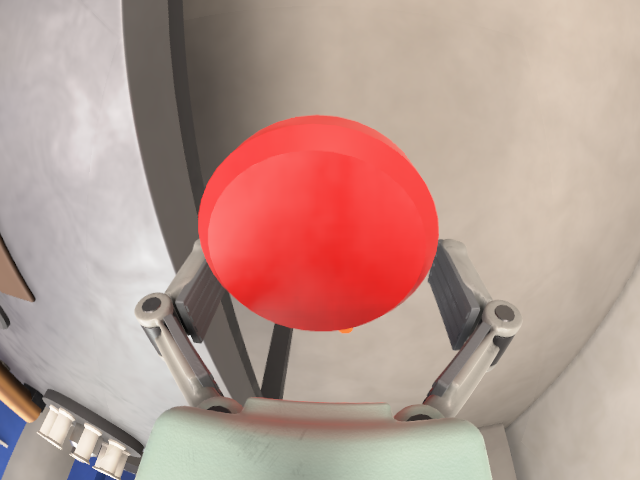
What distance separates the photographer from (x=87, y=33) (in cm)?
9.8

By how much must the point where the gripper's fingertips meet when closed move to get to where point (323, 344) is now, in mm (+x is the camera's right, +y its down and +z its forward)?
(12, 484, 1211)

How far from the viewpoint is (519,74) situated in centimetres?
65.9

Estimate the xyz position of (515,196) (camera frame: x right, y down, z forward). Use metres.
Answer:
(0.683, -0.152, 0.880)

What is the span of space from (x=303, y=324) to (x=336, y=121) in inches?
2.47

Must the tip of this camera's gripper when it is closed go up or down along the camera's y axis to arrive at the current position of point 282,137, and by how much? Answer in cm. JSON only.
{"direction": "up", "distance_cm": 3.2}

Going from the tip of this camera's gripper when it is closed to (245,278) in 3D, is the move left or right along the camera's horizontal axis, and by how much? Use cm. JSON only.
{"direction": "left", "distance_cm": 2.6}

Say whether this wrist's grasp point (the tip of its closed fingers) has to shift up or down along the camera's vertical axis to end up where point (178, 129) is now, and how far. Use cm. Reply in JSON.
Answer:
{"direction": "up", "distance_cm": 8.3}

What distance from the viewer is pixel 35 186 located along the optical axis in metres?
0.15

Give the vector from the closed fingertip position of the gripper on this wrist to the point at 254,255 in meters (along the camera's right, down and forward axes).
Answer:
(-0.022, -0.004, -0.056)

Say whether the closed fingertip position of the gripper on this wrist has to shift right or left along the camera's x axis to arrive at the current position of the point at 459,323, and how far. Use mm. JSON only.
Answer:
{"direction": "right", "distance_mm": 46}

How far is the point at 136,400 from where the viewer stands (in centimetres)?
33.4

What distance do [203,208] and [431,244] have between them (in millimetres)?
63

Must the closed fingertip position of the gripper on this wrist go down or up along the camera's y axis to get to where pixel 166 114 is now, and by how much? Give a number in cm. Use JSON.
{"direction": "up", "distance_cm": 8.7}

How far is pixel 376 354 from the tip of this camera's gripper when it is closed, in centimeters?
138.6

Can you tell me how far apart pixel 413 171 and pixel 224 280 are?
0.202 feet

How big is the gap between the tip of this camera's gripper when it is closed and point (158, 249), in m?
0.12

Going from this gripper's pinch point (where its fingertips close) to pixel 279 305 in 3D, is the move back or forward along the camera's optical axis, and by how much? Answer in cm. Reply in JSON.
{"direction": "back", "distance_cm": 4.6}

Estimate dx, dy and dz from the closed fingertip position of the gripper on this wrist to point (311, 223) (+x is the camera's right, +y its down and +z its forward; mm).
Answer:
(-6, -13, -62)

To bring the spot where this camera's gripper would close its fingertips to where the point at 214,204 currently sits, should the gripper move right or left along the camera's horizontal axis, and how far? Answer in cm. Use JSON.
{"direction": "left", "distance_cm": 3.1}
